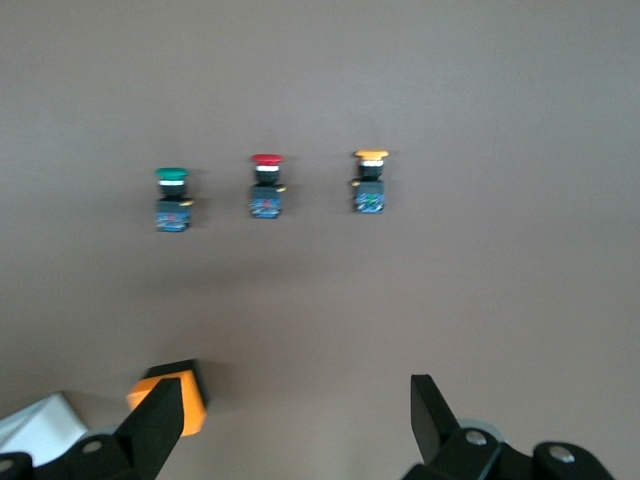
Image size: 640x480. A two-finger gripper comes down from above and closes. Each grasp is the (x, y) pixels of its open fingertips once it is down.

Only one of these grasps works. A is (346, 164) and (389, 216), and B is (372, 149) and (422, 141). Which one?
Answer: A

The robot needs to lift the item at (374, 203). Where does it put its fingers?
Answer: [[344, 181], [389, 181]]

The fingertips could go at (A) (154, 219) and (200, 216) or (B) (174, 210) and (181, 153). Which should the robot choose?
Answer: A

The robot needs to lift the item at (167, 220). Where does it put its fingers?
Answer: [[155, 197], [200, 200]]

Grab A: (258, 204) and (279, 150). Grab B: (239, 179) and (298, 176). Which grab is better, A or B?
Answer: B

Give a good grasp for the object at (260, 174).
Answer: [[247, 184], [293, 187]]

